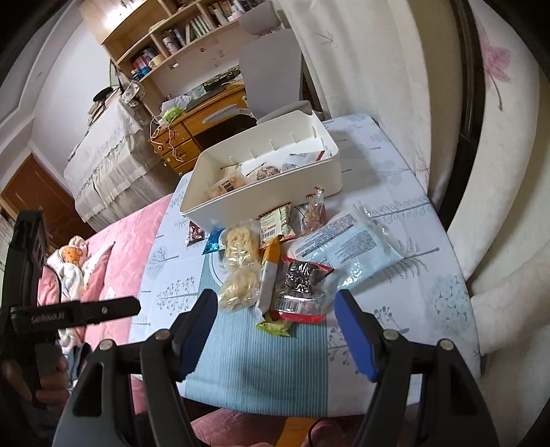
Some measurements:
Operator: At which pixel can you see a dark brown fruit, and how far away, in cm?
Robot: No dark brown fruit in this image.
Operator: Figure out whether point (341, 204) or the dark red-edged packet is nearer the camera.
Robot: dark red-edged packet
Operator: Judging from the image, how far is point (112, 129) from the pale blue pouch at (347, 246)? Answer in cm.
Robot: 191.3
